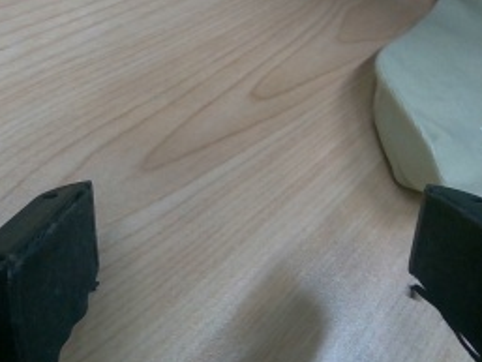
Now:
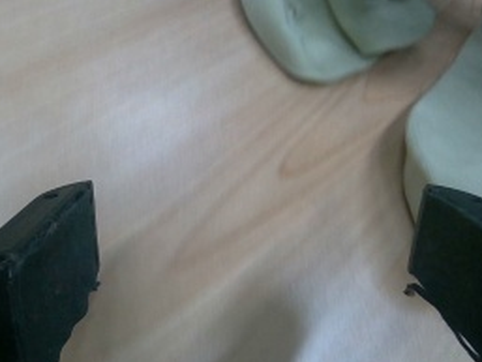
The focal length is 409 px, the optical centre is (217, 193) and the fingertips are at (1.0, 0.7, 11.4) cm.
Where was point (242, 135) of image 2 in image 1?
[216, 61]
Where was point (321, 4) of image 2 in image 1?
out of view
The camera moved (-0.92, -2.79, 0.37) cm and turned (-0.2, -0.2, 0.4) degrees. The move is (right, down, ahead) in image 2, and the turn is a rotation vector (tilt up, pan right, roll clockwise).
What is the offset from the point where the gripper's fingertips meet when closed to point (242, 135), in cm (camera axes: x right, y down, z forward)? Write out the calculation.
Match in image 1: (216, 61)
Lens distortion: small
With the camera's turn undone = (216, 61) rotated by (0.2, 0.2, -0.4) degrees = (216, 59)
Disparity in y = 59 − 135 = -76 px
Pixels from centre = 59 − 193 = -134 px
Depth = (focal length × move down − pixels from centre × move ahead) / disparity = (409 × (-2.79) − (-134) × 0.37) / (-76) = (-1141.11 − (-49.58)) / (-76) = -1091.53 / (-76) = 14.4 cm
Right of the camera = (x − centre x) × depth / focal length = (242 − 217) × 14.4 / 409 = 0.9 cm
Down from the camera = (y − centre y) × depth / focal length = (135 − 193) × 14.4 / 409 = -2.0 cm
From the fingertips = (right, down, depth) − fingertips = (0.9, -2.0, 14.4) − (1.0, 0.7, 11.4) = (-0.1, -2.7, 3.0) cm
If I closed now, would that point be between the fingertips? no
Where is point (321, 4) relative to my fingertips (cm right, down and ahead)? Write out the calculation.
Match in image 1: out of view, so can't triangulate
Depth by eye ≈ 18.2 cm
Right of the camera = (x − centre x) × depth / focal length = (321 − 217) × 18.2 / 409 = 4.6 cm
Down from the camera = (y − centre y) × depth / focal length = (4 − 193) × 18.2 / 409 = -8.4 cm
From the fingertips = (right, down, depth) − fingertips = (4.6, -8.4, 18.2) − (1.0, 0.7, 11.4) = (3.6, -9.1, 6.8) cm
If I closed now, would that point be between the fingertips? no
